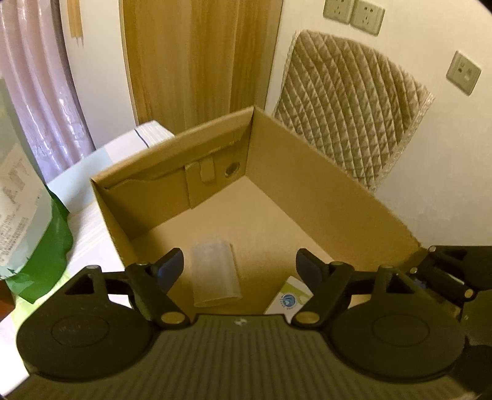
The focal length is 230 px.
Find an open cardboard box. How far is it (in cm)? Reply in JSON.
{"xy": [307, 190], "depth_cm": 27.6}
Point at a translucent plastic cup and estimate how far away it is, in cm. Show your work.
Position in the image: (215, 274)
Endpoints: (190, 276), (236, 269)
Size in pixels = sqrt((236 - 190)**2 + (276 - 269)**2) = 47 px
True size ~ 5.8 cm
Depth = focal length * true size / size in pixels = 230 * 5.8 / 47 = 28.4 cm
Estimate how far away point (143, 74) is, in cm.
36.1
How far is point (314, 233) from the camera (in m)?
0.306
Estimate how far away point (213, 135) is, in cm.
26.3
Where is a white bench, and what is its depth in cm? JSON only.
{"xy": [89, 237], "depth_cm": 28.6}
